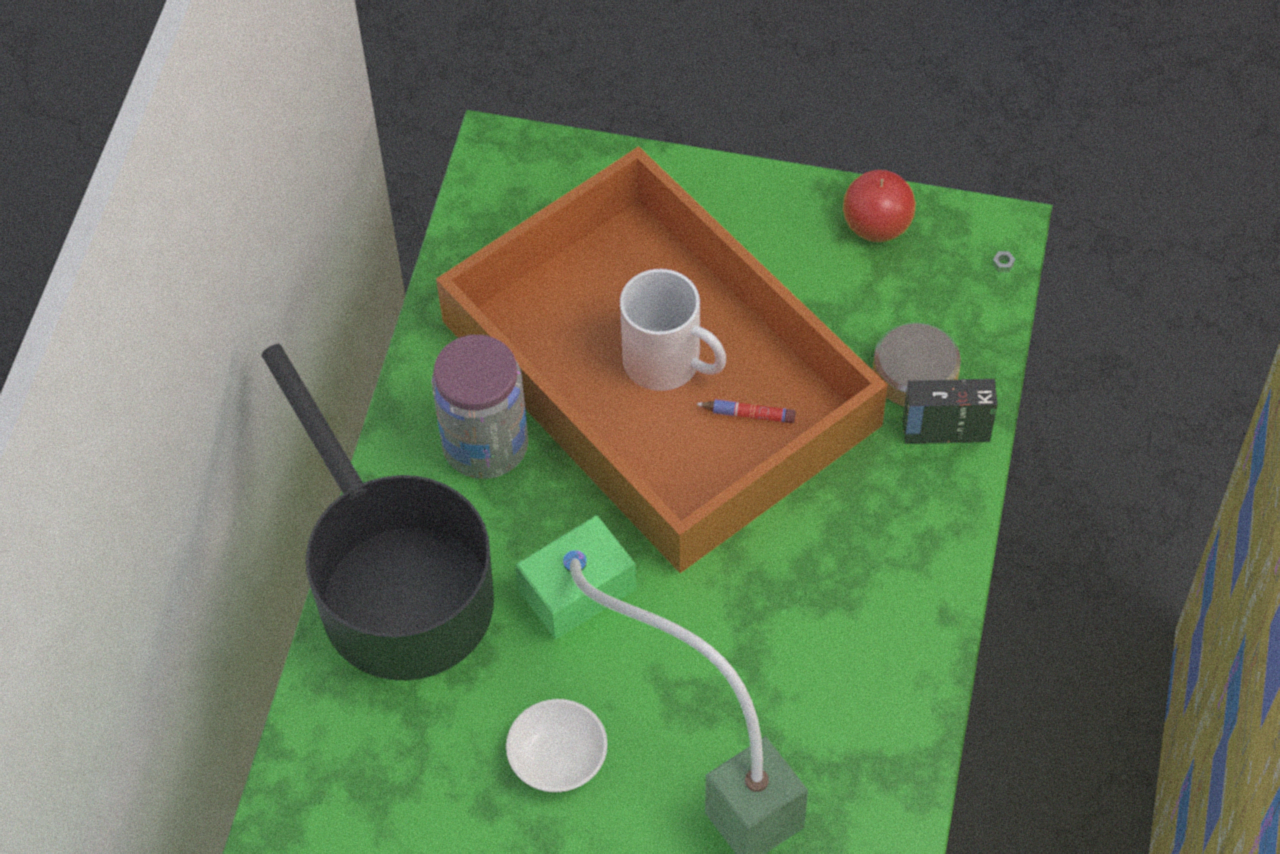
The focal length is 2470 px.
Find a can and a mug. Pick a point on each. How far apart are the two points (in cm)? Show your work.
Can: pixel (914, 357), depth ≈ 244.5 cm
Mug: pixel (664, 331), depth ≈ 250.0 cm
Difference across the image ≈ 24.9 cm
Depth difference = 250.0 - 244.5 = 5.5 cm
Distance = √(difference across the image² + depth difference²) = √(24.9² + 5.5²) = 25.5 cm
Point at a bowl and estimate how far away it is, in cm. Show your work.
Position in the image: (556, 745)
Opposite edges: (522, 779), (590, 711)
Apparent span = √((590 - 522)² + (779 - 711)²) = 96 px
True span ≈ 8.8 cm
Distance from the camera = focal length × true span / apparent span = 2470 × 8.8 / 96 = 226.4 cm
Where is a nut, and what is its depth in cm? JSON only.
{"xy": [1005, 257], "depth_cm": 254.3}
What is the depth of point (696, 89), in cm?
380.5
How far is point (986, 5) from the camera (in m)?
3.884
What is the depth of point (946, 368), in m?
2.437
